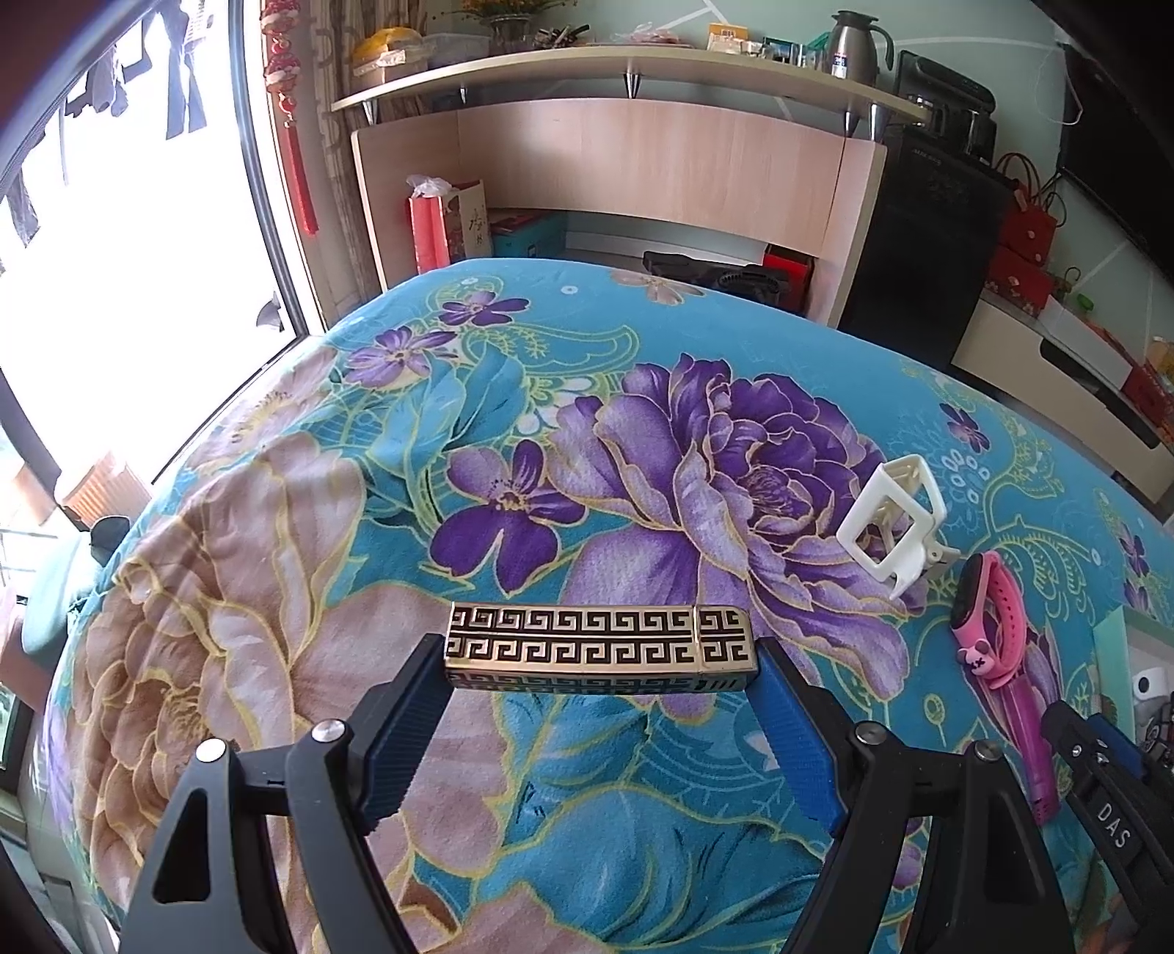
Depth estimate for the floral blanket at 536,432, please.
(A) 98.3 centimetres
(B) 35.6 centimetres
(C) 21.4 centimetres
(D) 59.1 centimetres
C
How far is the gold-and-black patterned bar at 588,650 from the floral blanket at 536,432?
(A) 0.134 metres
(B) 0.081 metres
A
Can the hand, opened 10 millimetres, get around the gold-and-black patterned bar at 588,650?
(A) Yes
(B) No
B
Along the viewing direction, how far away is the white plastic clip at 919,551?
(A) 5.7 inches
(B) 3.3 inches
A
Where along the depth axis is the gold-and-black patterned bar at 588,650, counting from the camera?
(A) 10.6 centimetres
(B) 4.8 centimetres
A
